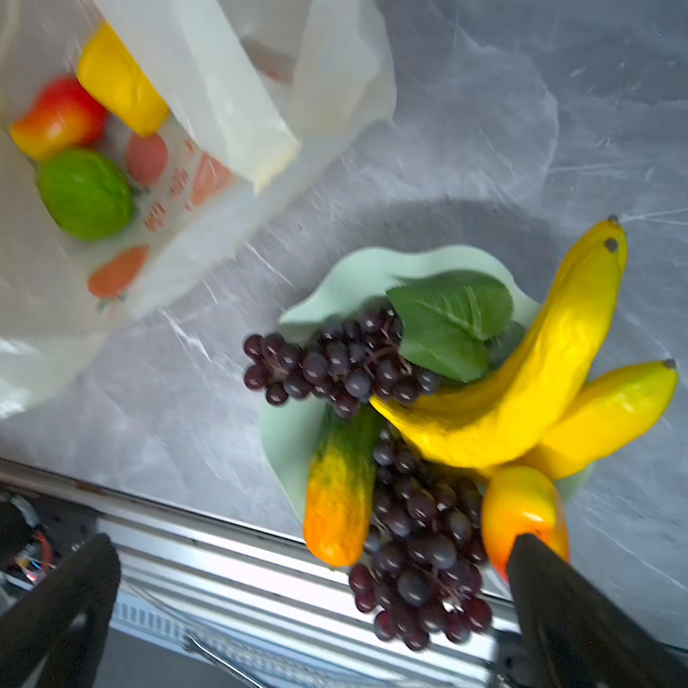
Pushing the red-orange mango @ (57, 119) leftward: does that bring it nearer the image centre?
no
Would the test x > width / 2 evaluate to true for the bumpy green fruit @ (86, 194)?
no
To slide the red-orange mango @ (57, 119) toward the centre of the photo, which side of it should you push on, right or left?
left
